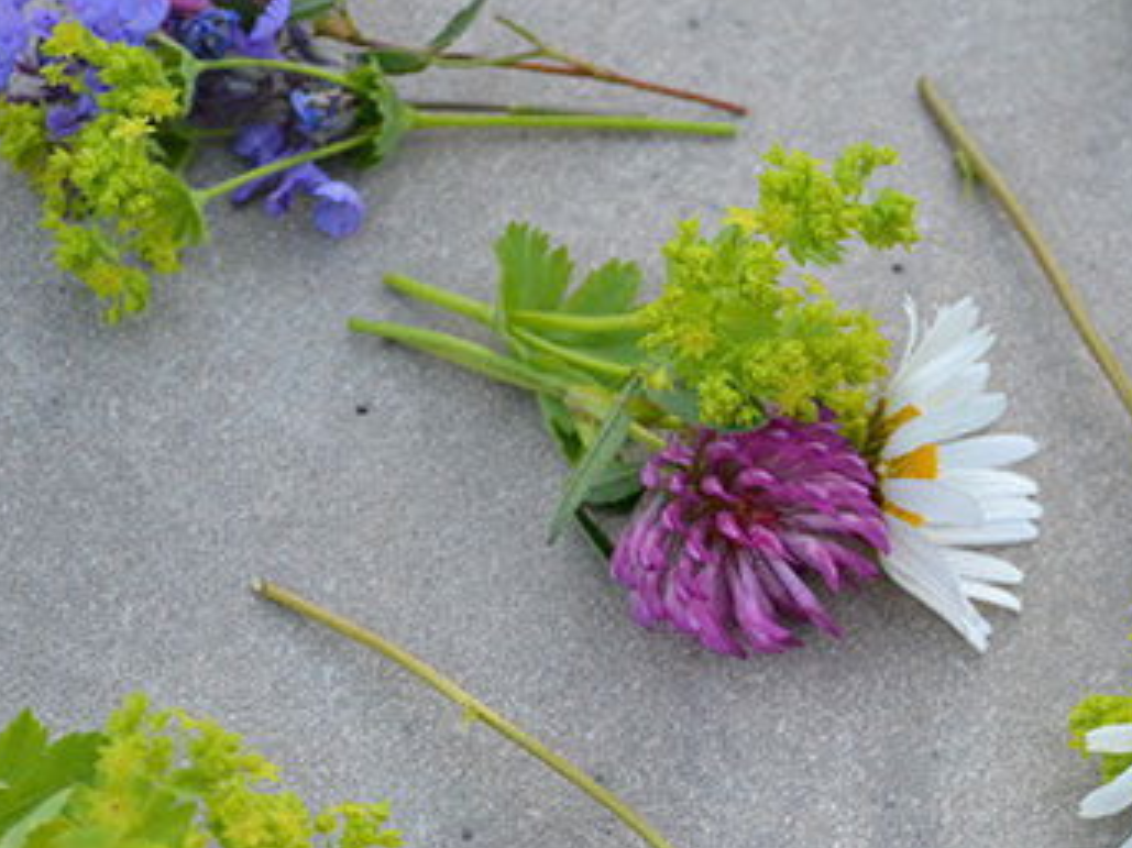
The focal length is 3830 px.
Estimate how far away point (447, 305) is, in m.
0.471
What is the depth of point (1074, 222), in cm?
49.1
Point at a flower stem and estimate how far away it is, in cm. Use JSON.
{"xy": [651, 839], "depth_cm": 43.2}
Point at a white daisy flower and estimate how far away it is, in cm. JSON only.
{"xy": [952, 473], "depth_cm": 45.9}
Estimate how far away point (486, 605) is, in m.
0.458
